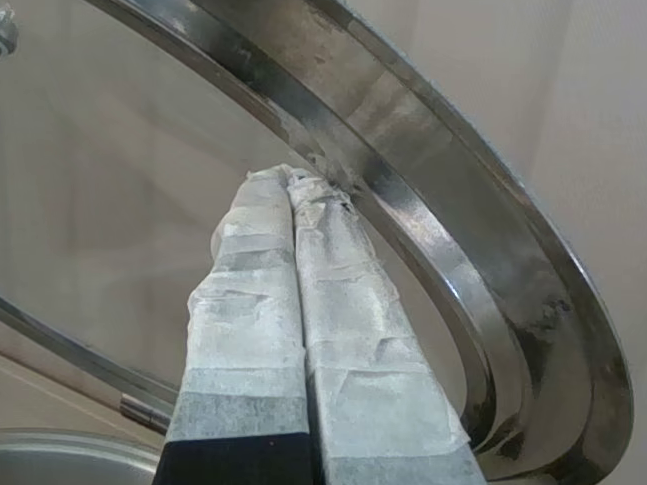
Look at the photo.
> What's the distance to the spot at pixel <530, 38> from the camera position? [meters] Tell me briefly.
About 0.32 m from the camera.
> In this picture, how far from the camera is the spot at pixel <594, 138>? [meters] Tell me briefly.
Roughly 0.32 m.
> Tell me the distance between the spot at pixel <86, 468> and the spot at pixel <528, 89>. [meters] Tell me briefly.
Best guess: 0.31 m.
> Work out how far the spot at pixel <52, 444> is from the spot at pixel <555, 75>. [meters] Tell me briefly.
My estimate is 0.33 m.
> What's the distance to the spot at pixel <555, 75> from the camera position? [meters] Tell me briefly.
0.32 m, roughly.
